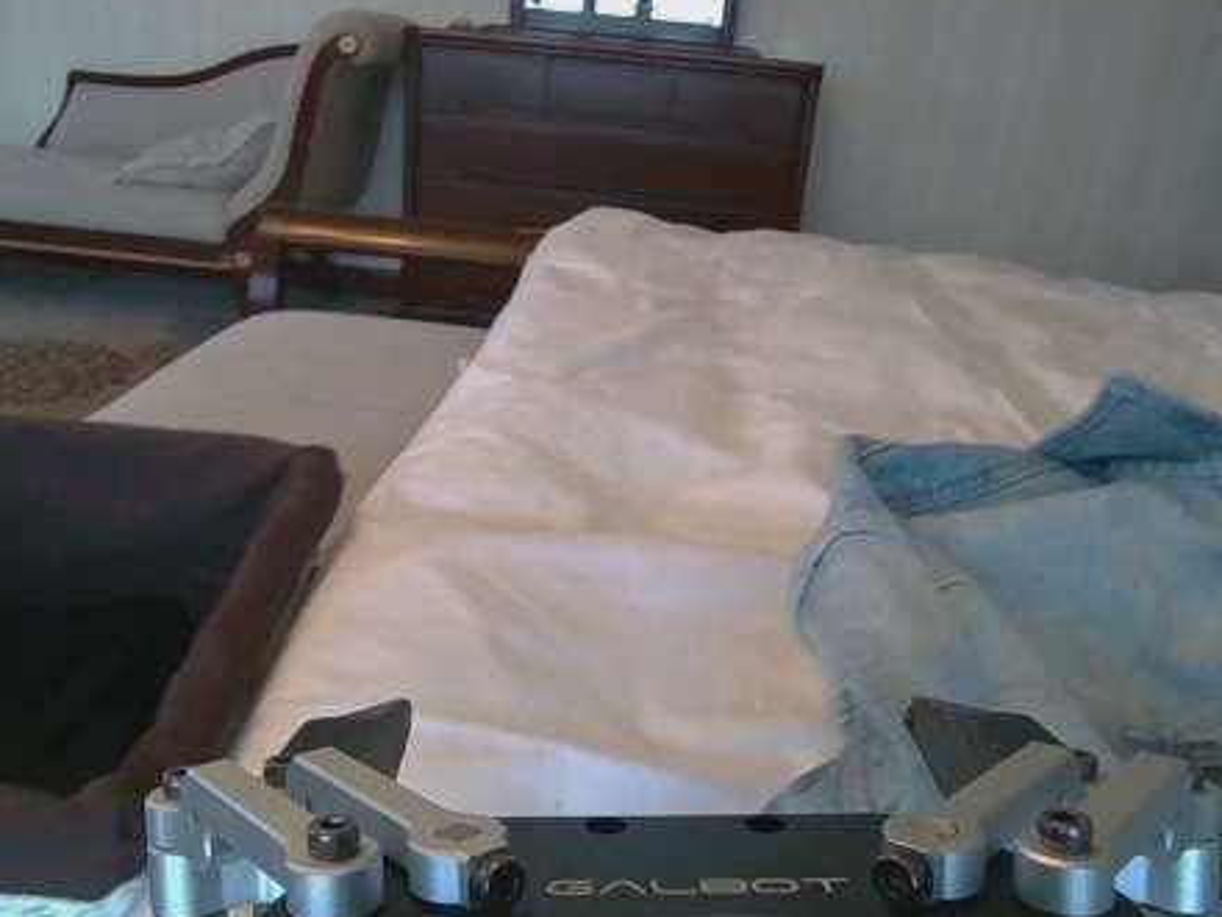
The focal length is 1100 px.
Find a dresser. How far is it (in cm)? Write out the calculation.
Location: (534, 129)
Opposite edges: (408, 119), (809, 156)
Size in pixels = sqrt((809 - 408)**2 + (156 - 119)**2) = 403 px
Real size ~ 114.7 cm
Distance = focal length * real size / size in pixels = 1100 * 114.7 / 403 = 313.1 cm
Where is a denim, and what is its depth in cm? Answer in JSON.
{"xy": [1115, 582], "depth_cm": 47.7}
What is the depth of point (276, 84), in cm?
343.2
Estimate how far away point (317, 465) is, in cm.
58.1
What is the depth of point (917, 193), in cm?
363.3
